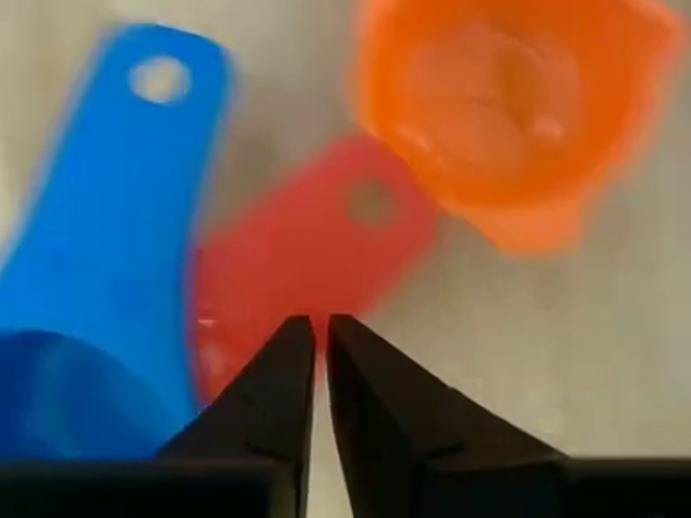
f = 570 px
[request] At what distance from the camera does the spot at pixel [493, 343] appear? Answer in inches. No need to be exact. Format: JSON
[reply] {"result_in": 6}
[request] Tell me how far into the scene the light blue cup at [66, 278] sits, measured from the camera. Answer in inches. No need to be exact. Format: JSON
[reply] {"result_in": 4}
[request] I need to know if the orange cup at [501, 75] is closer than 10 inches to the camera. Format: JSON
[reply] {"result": true}
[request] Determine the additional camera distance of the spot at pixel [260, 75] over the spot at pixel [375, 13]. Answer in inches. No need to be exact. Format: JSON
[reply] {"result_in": 1}
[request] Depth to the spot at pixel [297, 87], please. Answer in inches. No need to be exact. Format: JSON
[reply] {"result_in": 6}
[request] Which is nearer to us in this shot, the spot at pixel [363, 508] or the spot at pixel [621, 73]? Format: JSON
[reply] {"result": "spot at pixel [363, 508]"}
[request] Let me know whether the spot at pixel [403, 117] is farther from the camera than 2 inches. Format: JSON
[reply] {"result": true}
